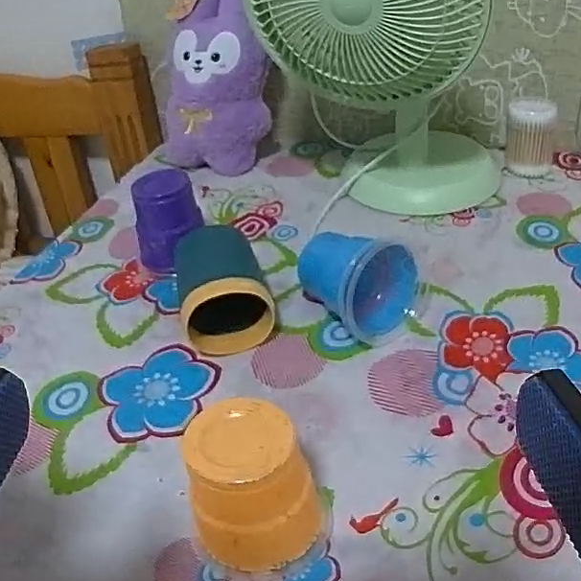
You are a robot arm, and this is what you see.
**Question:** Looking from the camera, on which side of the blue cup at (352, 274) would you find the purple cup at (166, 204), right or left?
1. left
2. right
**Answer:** 1

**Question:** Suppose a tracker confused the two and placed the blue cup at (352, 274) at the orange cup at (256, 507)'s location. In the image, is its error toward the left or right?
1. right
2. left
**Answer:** 2

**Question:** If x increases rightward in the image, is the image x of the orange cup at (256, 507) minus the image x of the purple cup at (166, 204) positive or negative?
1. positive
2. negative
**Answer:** 1

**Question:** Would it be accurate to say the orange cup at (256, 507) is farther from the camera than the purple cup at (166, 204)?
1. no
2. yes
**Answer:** 1

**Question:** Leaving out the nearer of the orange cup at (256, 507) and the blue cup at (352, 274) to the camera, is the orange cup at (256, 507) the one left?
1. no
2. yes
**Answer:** 1

